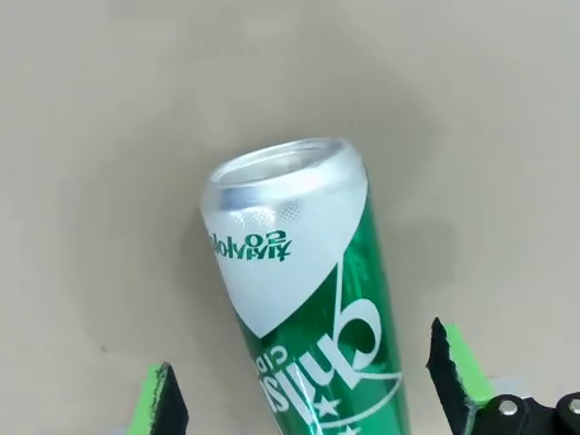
Along the camera's viewing axis, point [47, 361] is 6.7 inches out.
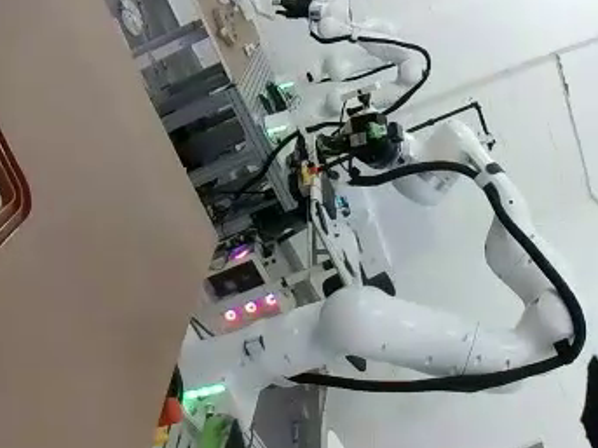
Along the camera's viewing axis, point [278, 365] is 40.8 inches out.
